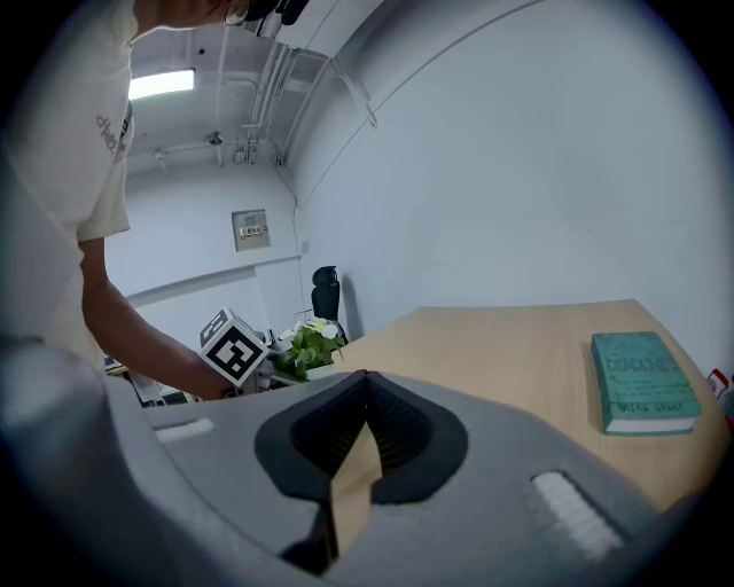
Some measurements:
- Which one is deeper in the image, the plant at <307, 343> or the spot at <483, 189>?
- Looking at the spot at <483, 189> and the plant at <307, 343>, the one further back is the spot at <483, 189>.
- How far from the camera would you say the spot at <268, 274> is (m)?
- The spot at <268, 274> is at a depth of 2.103 m.
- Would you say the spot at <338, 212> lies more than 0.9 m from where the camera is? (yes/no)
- yes
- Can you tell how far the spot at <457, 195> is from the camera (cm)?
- Along the camera's viewing axis, the spot at <457, 195> is 70.1 cm out.
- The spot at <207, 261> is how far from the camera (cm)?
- The depth of the spot at <207, 261> is 166.8 cm.
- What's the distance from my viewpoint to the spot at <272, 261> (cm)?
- The z-distance from the camera to the spot at <272, 261> is 212.0 cm.
